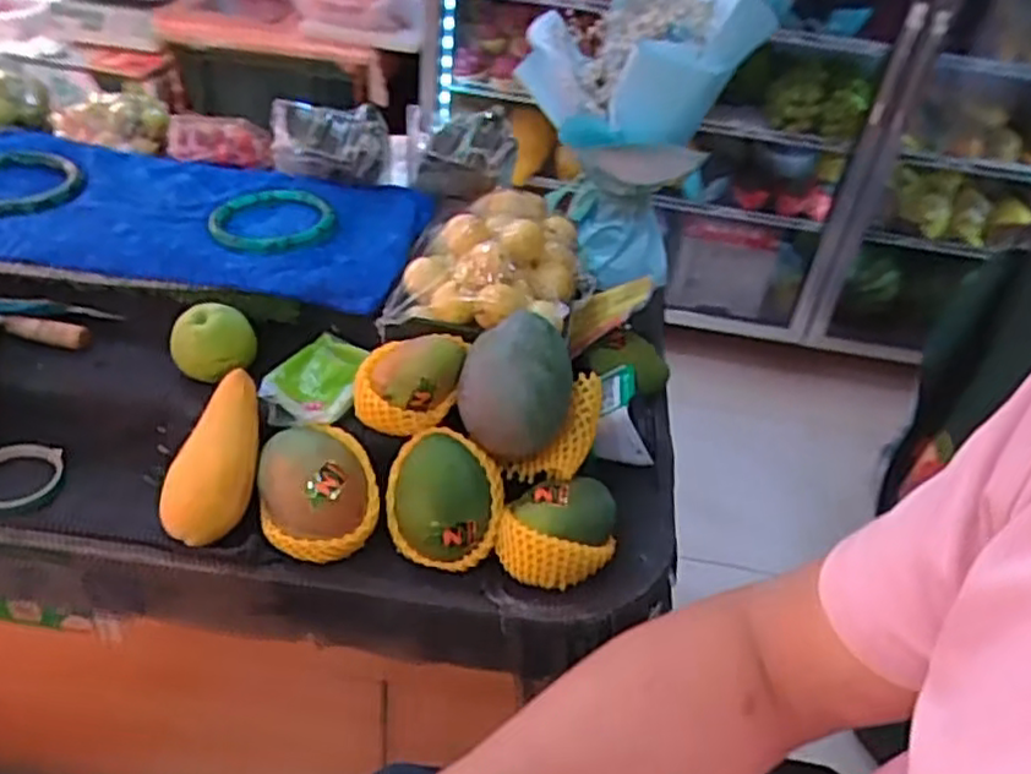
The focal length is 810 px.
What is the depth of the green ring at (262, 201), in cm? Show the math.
Endpoints: (207, 226), (336, 215)
Physical span: about 15.9 cm
Span in the image = sqrt((336 - 207)^2 + (226 - 215)^2) = 129 px
Depth = focal length * physical span / span in the image = 810 * 15.9 / 129 = 99.8 cm
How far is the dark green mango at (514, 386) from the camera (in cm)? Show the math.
Endpoints: (514, 312), (514, 462)
Physical span: about 15.2 cm
Span in the image = 462 - 312 = 150 px
Depth = focal length * physical span / span in the image = 810 * 15.2 / 150 = 82.1 cm
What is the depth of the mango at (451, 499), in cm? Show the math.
Endpoints: (443, 427), (444, 571)
Physical span: about 14.2 cm
Span in the image = sqrt((444 - 443)^2 + (571 - 427)^2) = 144 px
Depth = focal length * physical span / span in the image = 810 * 14.2 / 144 = 79.9 cm
